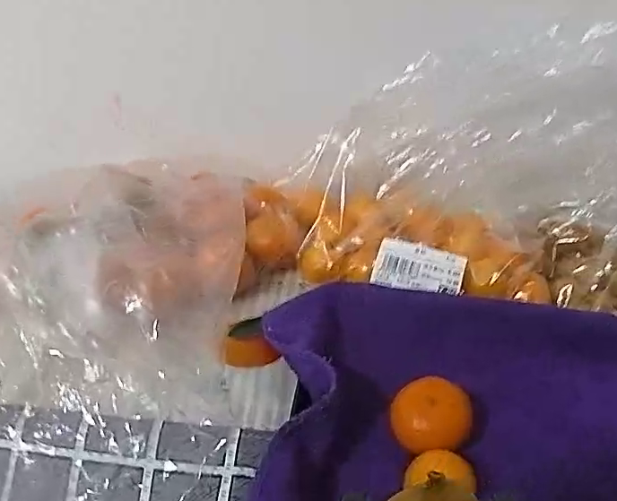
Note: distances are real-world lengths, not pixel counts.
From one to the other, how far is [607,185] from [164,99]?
0.338m

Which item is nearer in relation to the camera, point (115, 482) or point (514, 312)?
point (115, 482)

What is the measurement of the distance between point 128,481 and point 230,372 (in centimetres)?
9.0

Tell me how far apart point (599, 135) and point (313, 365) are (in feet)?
0.855

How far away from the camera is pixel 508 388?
0.961ft

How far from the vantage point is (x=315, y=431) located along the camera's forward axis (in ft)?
0.800

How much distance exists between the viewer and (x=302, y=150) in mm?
427

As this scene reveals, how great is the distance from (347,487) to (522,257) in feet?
0.656

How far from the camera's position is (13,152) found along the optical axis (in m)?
0.454

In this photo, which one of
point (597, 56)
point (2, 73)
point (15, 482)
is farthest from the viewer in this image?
point (2, 73)

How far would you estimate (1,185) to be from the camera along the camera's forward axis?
47.5 centimetres

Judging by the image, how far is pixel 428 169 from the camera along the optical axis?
36.5 centimetres

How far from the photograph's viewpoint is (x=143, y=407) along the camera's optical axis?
28.5 cm

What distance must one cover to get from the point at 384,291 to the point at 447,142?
0.119m

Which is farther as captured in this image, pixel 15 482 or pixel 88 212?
pixel 88 212

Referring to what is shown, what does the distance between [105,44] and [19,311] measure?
0.217 meters

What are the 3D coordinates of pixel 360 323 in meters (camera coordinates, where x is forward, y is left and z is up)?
(0.307, -0.029, -0.041)

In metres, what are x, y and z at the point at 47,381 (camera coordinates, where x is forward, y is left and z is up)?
(0.281, 0.149, -0.064)

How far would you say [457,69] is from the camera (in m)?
0.331

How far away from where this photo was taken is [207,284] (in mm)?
313

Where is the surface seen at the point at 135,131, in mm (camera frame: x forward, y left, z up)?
(434, 143, 101)

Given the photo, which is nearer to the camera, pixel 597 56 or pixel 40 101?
pixel 597 56

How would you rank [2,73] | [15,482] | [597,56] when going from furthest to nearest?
[2,73], [597,56], [15,482]
